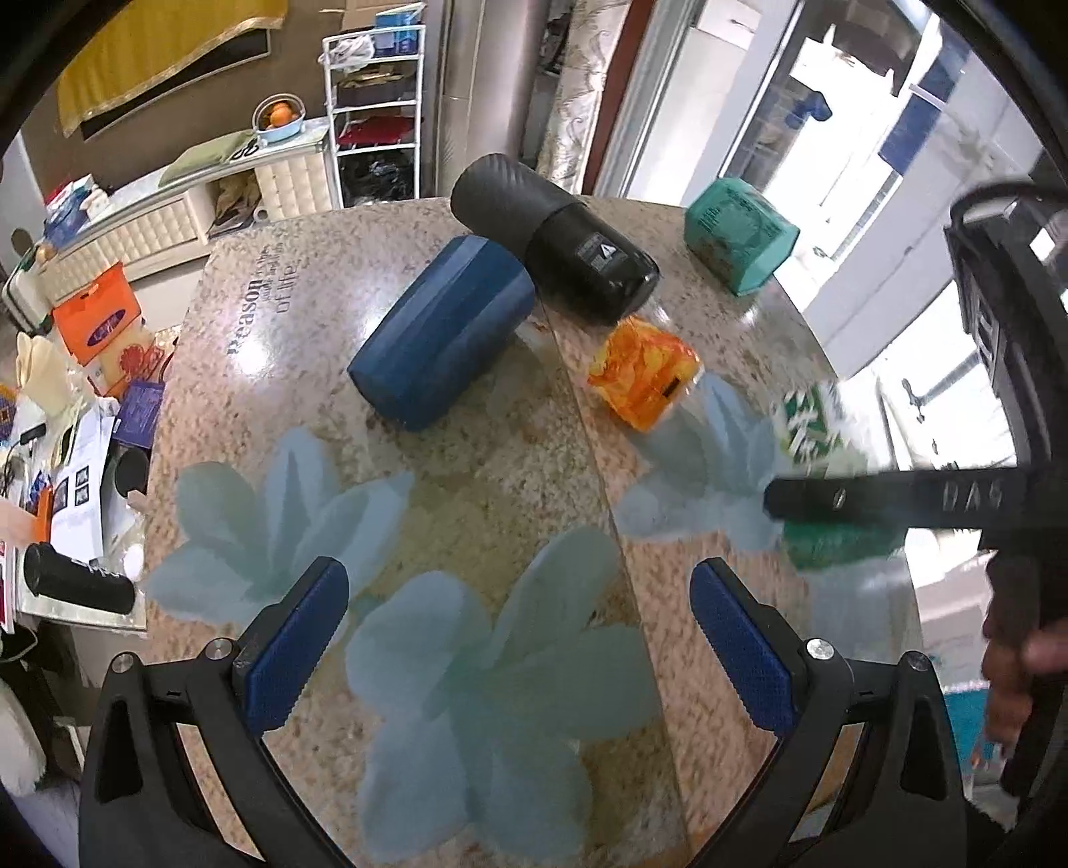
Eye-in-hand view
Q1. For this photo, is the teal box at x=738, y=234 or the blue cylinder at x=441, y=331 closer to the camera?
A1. the blue cylinder

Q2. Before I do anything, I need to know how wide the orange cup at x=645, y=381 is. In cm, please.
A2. 5 cm

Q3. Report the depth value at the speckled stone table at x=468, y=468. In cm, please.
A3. 25 cm

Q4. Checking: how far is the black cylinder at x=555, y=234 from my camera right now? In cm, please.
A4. 27 cm

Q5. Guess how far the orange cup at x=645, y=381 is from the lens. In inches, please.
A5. 9 in

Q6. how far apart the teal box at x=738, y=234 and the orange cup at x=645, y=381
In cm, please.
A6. 22 cm

